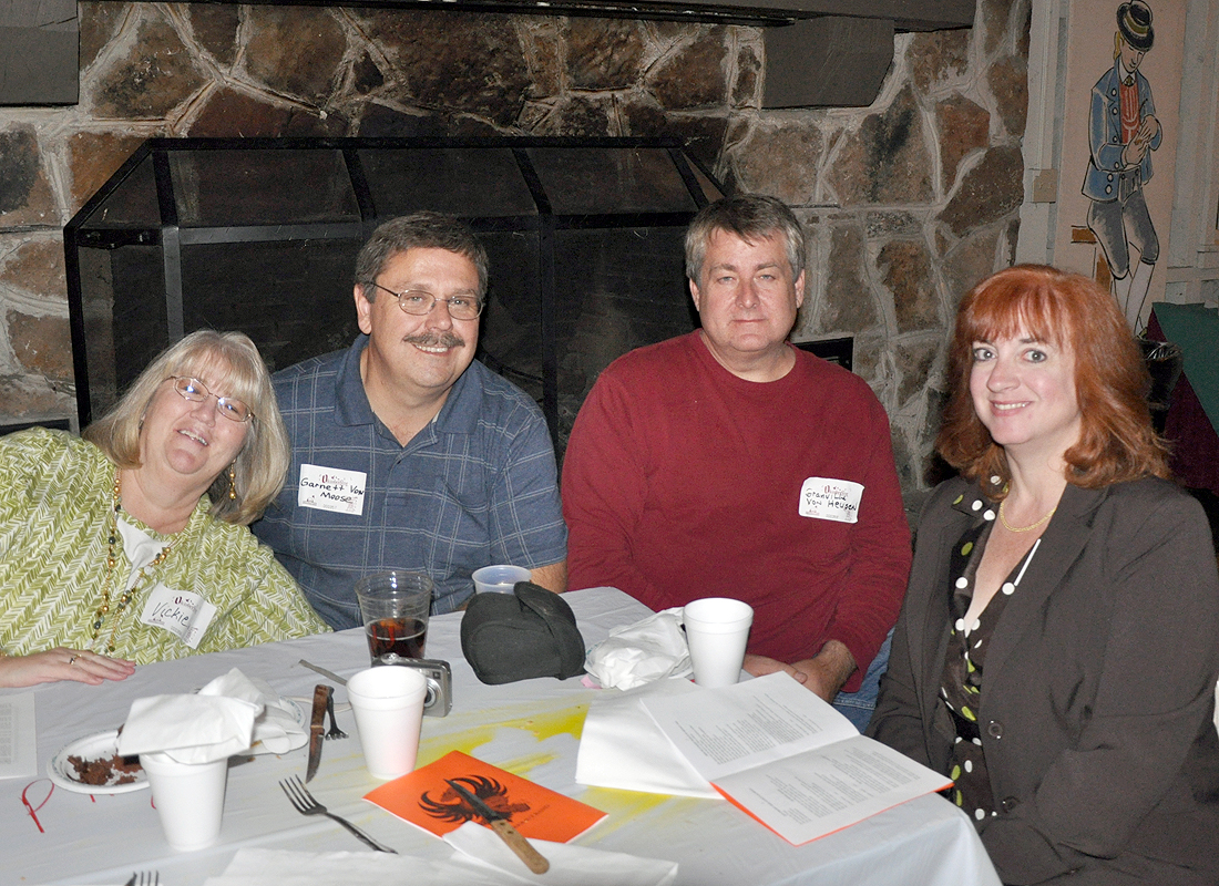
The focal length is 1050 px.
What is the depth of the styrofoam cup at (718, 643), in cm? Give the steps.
Edges: (717, 597), (717, 687)
Real span parallel to the image plane ≈ 11.2 cm
Span in pixels = 687 − 597 = 90 px
Distance from the camera = focal length × real span ÷ span in pixels = 1050 × 11.2 ÷ 90 = 130.7 cm
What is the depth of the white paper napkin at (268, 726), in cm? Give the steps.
Edges: (230, 670), (293, 749)
Real span parallel to the image plane ≈ 11.0 cm
Span in pixels = √((293 − 230)² + (749 − 670)²) = 101 px
Distance from the camera = focal length × real span ÷ span in pixels = 1050 × 11.0 ÷ 101 = 114.4 cm
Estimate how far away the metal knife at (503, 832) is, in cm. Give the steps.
Edges: (453, 780), (546, 872)
Real span parallel to the image plane ≈ 12.2 cm
Span in pixels = √((546 − 453)² + (872 − 780)²) = 131 px
Distance from the camera = focal length × real span ÷ span in pixels = 1050 × 12.2 ÷ 131 = 97.8 cm
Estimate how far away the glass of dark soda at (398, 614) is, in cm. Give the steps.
Edges: (398, 570), (398, 656)
Real span parallel to the image plane ≈ 11.0 cm
Span in pixels = 656 − 570 = 86 px
Distance from the camera = focal length × real span ÷ span in pixels = 1050 × 11.0 ÷ 86 = 134.3 cm
